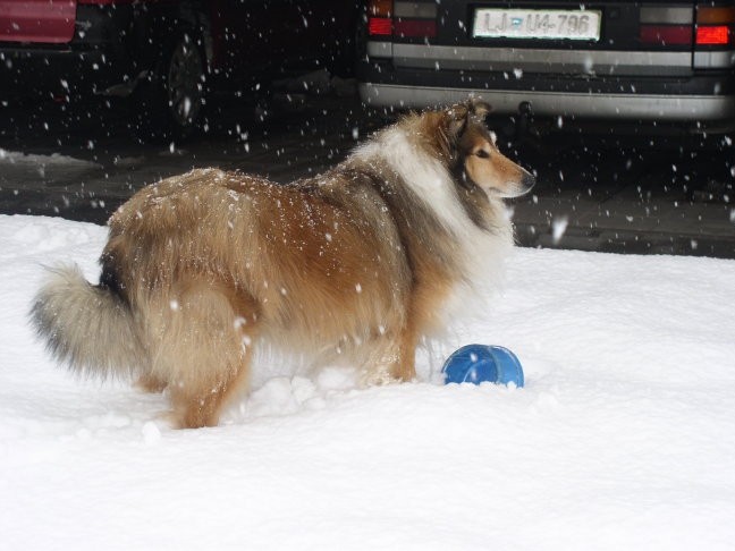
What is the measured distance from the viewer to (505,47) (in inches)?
236

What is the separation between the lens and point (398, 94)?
626cm

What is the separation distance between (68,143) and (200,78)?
1141 mm

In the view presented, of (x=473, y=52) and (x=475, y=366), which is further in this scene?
(x=473, y=52)

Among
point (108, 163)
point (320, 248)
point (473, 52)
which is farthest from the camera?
point (108, 163)

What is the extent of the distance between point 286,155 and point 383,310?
411 cm

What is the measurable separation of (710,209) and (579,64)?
1159 millimetres

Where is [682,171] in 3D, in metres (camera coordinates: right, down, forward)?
(2.07, -0.68, 7.20)

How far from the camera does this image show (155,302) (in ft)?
10.5

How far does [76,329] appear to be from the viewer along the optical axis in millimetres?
3168

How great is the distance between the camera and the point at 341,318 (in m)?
3.55

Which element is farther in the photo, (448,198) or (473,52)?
(473,52)

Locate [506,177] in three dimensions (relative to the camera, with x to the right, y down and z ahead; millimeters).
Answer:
(496, -350, 3900)

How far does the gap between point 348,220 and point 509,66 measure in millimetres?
2736

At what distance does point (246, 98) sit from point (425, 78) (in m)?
4.22

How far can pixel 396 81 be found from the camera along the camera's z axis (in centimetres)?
625

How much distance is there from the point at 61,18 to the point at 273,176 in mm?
1615

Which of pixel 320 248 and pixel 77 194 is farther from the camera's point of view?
pixel 77 194

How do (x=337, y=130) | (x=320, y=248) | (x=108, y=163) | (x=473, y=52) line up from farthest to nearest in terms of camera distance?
(x=337, y=130), (x=108, y=163), (x=473, y=52), (x=320, y=248)

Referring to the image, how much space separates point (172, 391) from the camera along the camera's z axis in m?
3.37

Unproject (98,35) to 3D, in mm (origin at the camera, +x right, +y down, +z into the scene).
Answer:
(-1666, -1483, 6762)

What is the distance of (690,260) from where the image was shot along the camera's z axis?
202 inches

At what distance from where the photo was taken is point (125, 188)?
655 centimetres
